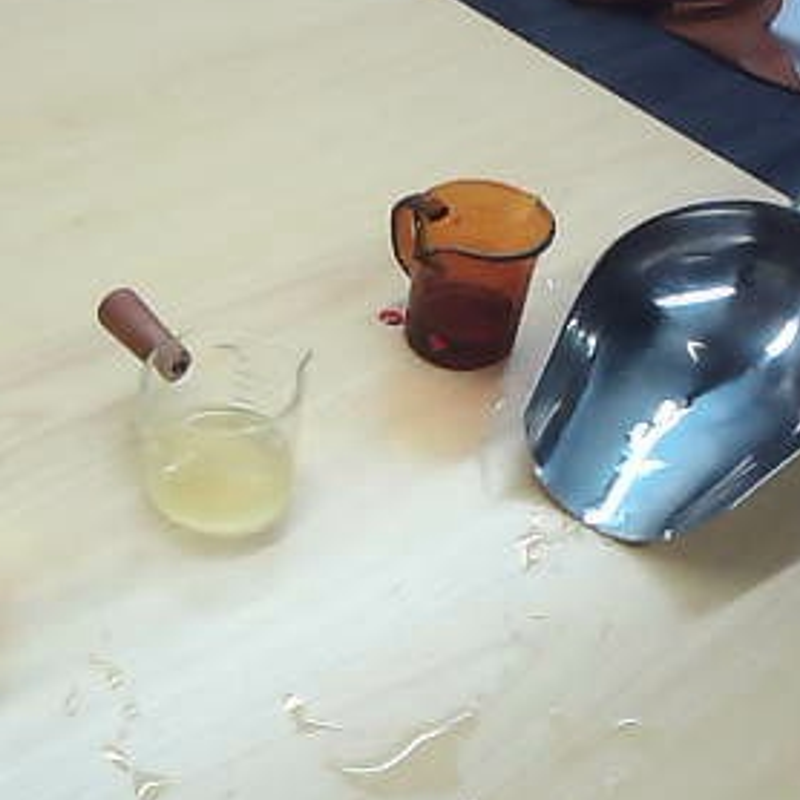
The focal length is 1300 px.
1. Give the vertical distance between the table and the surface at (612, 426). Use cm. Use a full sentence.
Relative to the table, the height of the surface at (612, 426) is 1.5 centimetres.
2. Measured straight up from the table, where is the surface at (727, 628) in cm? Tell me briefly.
The surface at (727, 628) is 0.0 centimetres above the table.
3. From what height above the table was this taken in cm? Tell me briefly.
The camera is 37.0 centimetres above the table.
